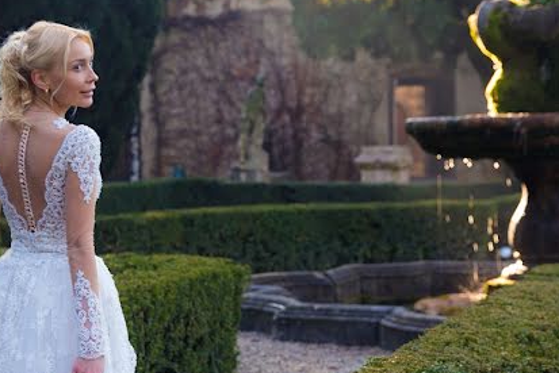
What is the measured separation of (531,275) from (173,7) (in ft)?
62.9

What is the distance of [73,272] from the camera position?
2.66 meters

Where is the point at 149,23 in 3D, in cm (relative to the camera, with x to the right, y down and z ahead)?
(-222, -279, 1758)

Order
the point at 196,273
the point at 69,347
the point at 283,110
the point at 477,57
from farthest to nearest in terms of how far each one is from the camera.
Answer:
the point at 283,110 > the point at 477,57 > the point at 196,273 > the point at 69,347

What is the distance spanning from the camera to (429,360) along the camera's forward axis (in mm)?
3471

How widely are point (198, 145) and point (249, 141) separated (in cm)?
590

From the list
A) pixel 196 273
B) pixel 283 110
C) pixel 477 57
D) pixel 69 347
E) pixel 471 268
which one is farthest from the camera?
pixel 283 110

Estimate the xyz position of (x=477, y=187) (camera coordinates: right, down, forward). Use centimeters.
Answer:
(253, 1, 1379)

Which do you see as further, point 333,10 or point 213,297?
point 333,10

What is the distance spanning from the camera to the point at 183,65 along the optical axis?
24048 millimetres

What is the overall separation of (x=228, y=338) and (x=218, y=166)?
1834 cm

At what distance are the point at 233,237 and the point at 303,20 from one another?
7.42 metres

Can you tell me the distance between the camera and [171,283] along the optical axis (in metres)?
5.23

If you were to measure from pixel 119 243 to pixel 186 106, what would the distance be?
1480 centimetres

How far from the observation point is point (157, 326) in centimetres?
511

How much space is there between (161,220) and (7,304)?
23.7 ft

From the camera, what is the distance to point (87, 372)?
260cm

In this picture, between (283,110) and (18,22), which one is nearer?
(18,22)

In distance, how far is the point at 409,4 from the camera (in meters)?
15.6

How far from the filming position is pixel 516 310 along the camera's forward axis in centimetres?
448

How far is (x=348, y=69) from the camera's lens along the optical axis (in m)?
23.2

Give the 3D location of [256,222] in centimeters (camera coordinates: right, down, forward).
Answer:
(-24, 37, 1083)

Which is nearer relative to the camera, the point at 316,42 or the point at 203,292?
the point at 203,292
